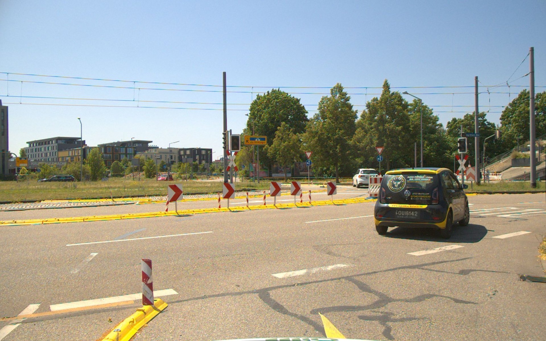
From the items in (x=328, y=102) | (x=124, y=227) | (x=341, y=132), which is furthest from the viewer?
(x=328, y=102)

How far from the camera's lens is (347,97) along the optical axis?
64.2 metres

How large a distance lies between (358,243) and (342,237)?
2.10 ft

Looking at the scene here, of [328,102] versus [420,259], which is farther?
[328,102]

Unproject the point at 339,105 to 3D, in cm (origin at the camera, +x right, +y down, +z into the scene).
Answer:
(857, -821, 6356)

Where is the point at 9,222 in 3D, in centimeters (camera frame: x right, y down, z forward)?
(-754, 147, 1292)

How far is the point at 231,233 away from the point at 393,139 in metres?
48.6

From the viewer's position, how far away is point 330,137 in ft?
205

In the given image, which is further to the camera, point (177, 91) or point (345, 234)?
point (177, 91)

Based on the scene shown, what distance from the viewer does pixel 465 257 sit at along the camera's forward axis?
8.01 metres

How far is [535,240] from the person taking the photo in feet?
31.3

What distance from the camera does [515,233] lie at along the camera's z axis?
10.5 meters

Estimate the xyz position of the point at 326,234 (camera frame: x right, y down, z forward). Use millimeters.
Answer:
(1119, 1445, 10439)

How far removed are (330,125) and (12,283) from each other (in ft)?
189

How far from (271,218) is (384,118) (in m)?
45.7

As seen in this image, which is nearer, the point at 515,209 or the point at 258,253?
the point at 258,253

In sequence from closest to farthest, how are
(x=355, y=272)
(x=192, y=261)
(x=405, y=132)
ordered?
(x=355, y=272) < (x=192, y=261) < (x=405, y=132)

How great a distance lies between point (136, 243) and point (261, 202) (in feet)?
33.5

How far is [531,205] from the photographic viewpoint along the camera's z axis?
18.5m

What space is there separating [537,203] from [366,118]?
141 feet

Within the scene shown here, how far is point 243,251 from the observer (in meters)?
8.45

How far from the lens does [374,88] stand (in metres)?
31.6

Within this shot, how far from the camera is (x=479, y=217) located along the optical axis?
45.9 ft
